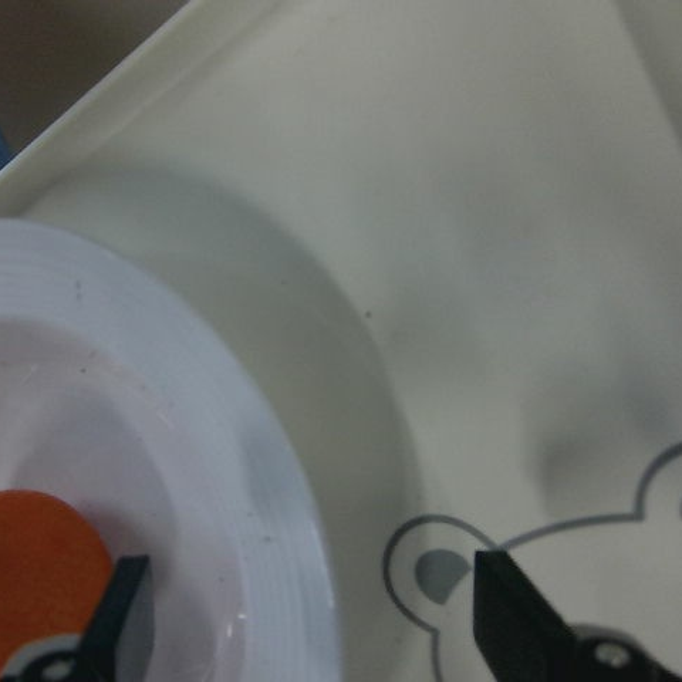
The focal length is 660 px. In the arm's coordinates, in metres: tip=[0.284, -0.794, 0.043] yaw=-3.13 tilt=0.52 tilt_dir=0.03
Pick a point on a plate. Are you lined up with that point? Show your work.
Plate: pixel (13, 358)
Spot straight below the gripper: (320, 575)
Error right in the picture ≈ -0.125 m
Error up in the picture ≈ 0.046 m
Picture right, in the arm's axes = (cos(yaw), sin(yaw)) = (cos(-3.13), sin(-3.13)) = (-1.000, -0.012)
Picture up, in the arm's axes = (-sin(yaw), cos(yaw)) = (0.012, -1.000)
Move = error right × picture right + error up × picture up = -0.125 × (-1.000, -0.012) + 0.046 × (0.012, -1.000) = (0.126, -0.044) m
Target = tip + move = (0.284, -0.794) + (0.126, -0.044) = (0.410, -0.838) m
Distance to move = √(0.126² + (-0.044)²) = 0.133 m
Lined up (within 0.02 m)? 0.133 ≥ 0.02, so no
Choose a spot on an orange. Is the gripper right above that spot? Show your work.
Orange: pixel (7, 569)
Spot straight below the gripper: (320, 575)
Error right in the picture ≈ -0.098 m
Error up in the picture ≈ -0.013 m
Picture right, in the arm's axes = (cos(yaw), sin(yaw)) = (cos(-3.13), sin(-3.13)) = (-1.000, -0.012)
Picture up, in the arm's axes = (-sin(yaw), cos(yaw)) = (0.012, -1.000)
Move = error right × picture right + error up × picture up = -0.098 × (-1.000, -0.012) + (-0.013) × (0.012, -1.000) = (0.098, 0.014) m
Target = tip + move = (0.284, -0.794) + (0.098, 0.014) = (0.382, -0.780) m
Distance to move = √(0.098² + 0.014²) = 0.099 m
Lined up (within 0.02 m)? 0.099 ≥ 0.02, so no
